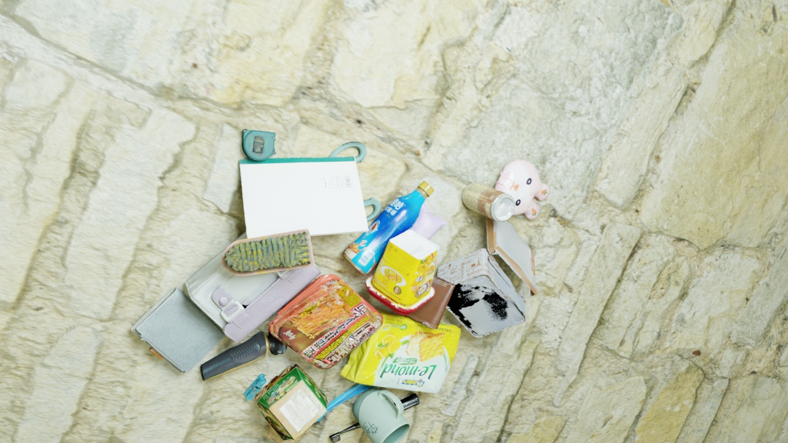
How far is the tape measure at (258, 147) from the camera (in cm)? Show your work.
Edge pixels: (242, 145), (274, 145)
Actual size: about 5.6 cm
Size in the image = 274 - 242 = 32 px
Focal length: about 560 px
Depth = focal length * actual size / size in the image = 560 * 5.6 / 32 = 98.0 cm
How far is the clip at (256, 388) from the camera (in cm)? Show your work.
Edge pixels: (265, 376), (245, 398)
Actual size: about 5.8 cm
Size in the image = sqrt((265 - 245)^2 + (398 - 376)^2) = 30 px
Depth = focal length * actual size / size in the image = 560 * 5.8 / 30 = 108.3 cm
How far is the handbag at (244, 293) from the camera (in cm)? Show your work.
Edge pixels: (227, 336), (312, 263)
Actual size: about 20.0 cm
Size in the image = sqrt((312 - 227)^2 + (336 - 263)^2) = 112 px
Depth = focal length * actual size / size in the image = 560 * 20.0 / 112 = 100.0 cm
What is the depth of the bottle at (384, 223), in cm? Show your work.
Edge pixels: (430, 184), (352, 265)
Actual size: about 22.0 cm
Size in the image = sqrt((430 - 352)^2 + (265 - 184)^2) = 112 px
Depth = focal length * actual size / size in the image = 560 * 22.0 / 112 = 110.0 cm
